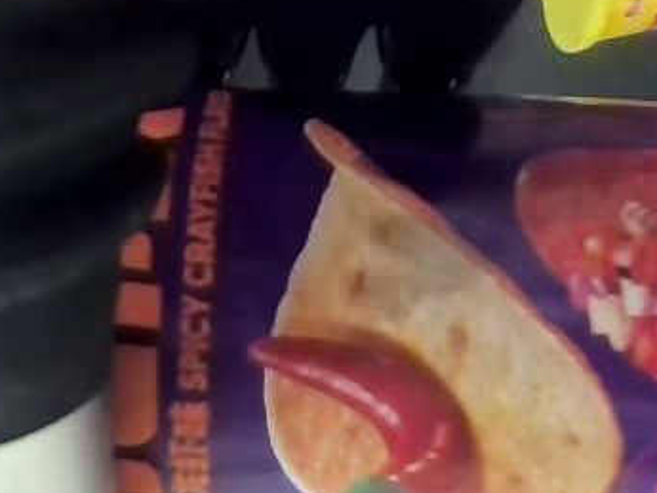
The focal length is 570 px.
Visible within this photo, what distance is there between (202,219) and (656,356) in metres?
0.058

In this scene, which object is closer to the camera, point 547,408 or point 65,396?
point 65,396

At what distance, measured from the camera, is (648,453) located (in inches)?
3.22

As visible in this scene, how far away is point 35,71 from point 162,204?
0.097ft

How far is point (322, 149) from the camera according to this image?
0.258 ft

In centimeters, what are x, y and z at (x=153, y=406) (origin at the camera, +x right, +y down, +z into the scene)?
(-2.2, 2.0, 6.9)

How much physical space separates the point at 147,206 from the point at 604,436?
6.4 centimetres

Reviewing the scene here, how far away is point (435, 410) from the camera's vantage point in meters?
0.076

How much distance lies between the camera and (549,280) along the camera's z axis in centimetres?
7.9

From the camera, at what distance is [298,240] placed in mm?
75

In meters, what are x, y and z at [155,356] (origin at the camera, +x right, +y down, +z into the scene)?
(-0.021, 0.014, 0.069)

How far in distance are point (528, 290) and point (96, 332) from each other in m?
0.053

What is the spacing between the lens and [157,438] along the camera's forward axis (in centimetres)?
7.0

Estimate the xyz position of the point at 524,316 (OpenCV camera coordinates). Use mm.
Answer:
(24, 9, 78)

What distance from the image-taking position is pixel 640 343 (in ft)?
0.261

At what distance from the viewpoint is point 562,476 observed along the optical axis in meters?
0.081

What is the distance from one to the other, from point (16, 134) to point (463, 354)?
0.058m

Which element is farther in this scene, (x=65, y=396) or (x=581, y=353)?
(x=581, y=353)

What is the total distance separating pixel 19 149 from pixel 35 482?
3.8 centimetres

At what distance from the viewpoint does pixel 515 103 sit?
0.093 metres
